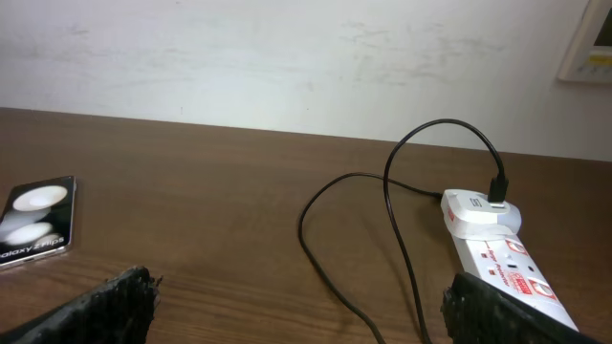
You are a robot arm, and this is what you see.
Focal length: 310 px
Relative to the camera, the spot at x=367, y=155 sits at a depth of 55.9cm.
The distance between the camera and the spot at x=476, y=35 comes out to 50.9cm.
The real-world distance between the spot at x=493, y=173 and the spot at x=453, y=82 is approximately 17.3cm.
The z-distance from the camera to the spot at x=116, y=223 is 37.7cm.
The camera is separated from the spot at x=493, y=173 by 51.8cm.
